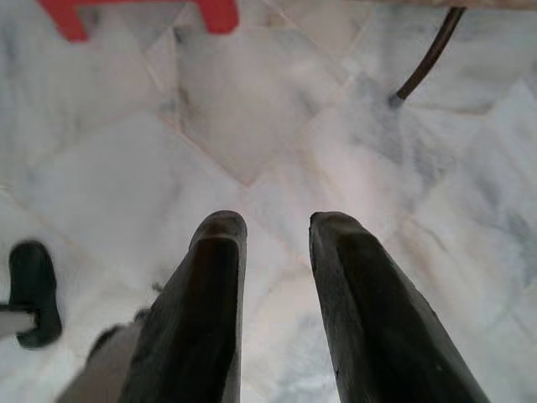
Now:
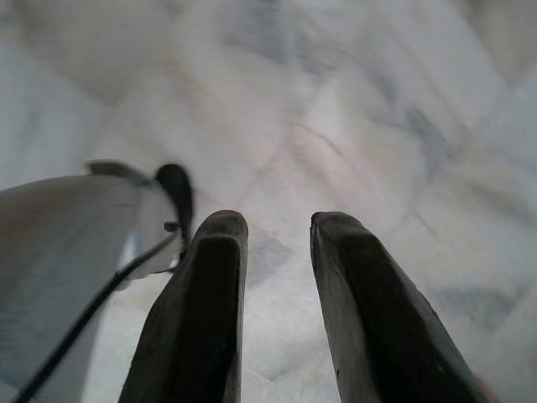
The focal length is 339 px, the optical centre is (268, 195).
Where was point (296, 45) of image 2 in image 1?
[413, 149]
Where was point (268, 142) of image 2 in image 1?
[381, 232]
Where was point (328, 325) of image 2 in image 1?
on the gripper
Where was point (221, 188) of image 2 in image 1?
hidden
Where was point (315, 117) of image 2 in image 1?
[425, 213]
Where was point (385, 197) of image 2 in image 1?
[484, 294]
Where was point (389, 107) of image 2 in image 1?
[491, 210]
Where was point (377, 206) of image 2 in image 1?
[477, 302]
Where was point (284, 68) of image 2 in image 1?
[400, 167]
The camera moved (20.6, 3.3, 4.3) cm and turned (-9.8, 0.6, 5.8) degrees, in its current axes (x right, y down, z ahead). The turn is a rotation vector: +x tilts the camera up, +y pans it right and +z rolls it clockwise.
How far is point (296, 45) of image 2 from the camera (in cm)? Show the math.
In image 1: (413, 149)
Lens distortion: small
Without the rotation = (413, 149) rotated by (9.8, -0.6, -5.8) degrees = (406, 73)
Parallax in x = 406 - 296 = 110 px
Pixels from centre = 406 - 268 = 138 px
Depth = (focal length * move right - pixels from centre * move ahead) / parallax = (339 * 20.6 - 138 * 4.3) / 110 = (6983.4 - 593.4) / 110 = 6390 / 110 = 58.1 cm
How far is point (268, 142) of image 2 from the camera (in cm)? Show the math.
In image 1: (381, 232)
Lens distortion: small
Without the rotation = (381, 232) rotated by (9.8, -0.6, -5.8) degrees = (377, 163)
Parallax in x = 377 - 268 = 109 px
Pixels from centre = 377 - 268 = 109 px
Depth = (focal length * move right - pixels from centre * move ahead) / parallax = (339 * 20.6 - 109 * 4.3) / 109 = (6983.4 - 468.7) / 109 = 6514.7 / 109 = 59.8 cm
